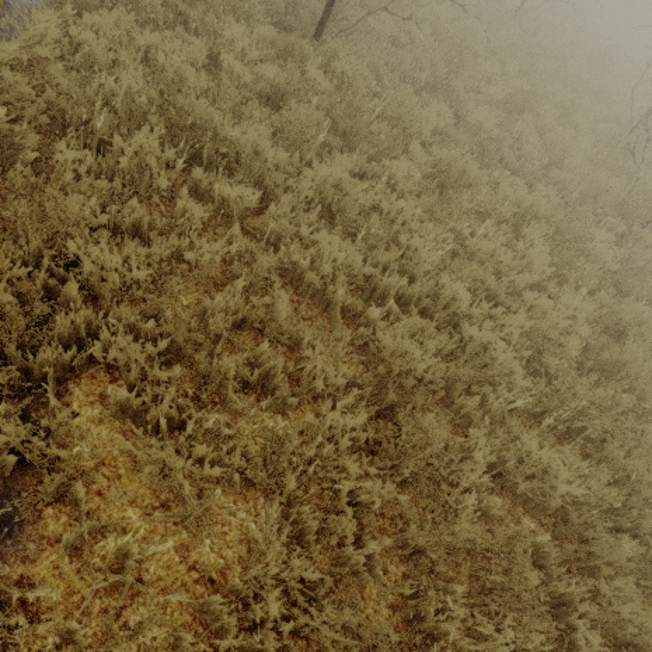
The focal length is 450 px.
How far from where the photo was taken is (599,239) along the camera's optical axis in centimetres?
762

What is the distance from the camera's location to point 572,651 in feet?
10.2

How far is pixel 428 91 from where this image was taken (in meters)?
9.74

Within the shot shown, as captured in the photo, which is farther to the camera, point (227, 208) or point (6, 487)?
point (227, 208)

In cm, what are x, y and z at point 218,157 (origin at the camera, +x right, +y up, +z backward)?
(-122, 184, -502)

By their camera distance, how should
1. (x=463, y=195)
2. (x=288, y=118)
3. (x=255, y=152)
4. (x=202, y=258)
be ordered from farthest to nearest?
(x=463, y=195)
(x=288, y=118)
(x=255, y=152)
(x=202, y=258)

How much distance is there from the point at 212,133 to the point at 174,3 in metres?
3.75

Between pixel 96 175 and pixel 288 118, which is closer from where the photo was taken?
pixel 96 175

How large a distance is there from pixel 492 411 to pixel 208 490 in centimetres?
274

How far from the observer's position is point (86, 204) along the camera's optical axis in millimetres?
3446

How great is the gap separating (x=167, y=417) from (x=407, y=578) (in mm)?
2111

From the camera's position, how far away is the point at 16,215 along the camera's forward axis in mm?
3441

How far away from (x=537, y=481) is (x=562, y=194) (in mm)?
6506

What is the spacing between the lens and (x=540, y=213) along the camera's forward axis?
7411 millimetres

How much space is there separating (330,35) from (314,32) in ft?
0.92

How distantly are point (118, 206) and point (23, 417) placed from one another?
196 centimetres

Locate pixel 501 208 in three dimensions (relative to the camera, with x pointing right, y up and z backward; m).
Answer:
(2.57, 1.73, -7.13)

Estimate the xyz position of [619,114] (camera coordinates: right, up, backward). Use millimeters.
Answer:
(8581, 6198, -14700)

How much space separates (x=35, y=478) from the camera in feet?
8.24

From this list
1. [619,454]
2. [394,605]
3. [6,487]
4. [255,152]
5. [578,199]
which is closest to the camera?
[6,487]

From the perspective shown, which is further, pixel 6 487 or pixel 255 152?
pixel 255 152

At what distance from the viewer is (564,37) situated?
68.3 ft

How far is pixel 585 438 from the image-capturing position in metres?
5.18
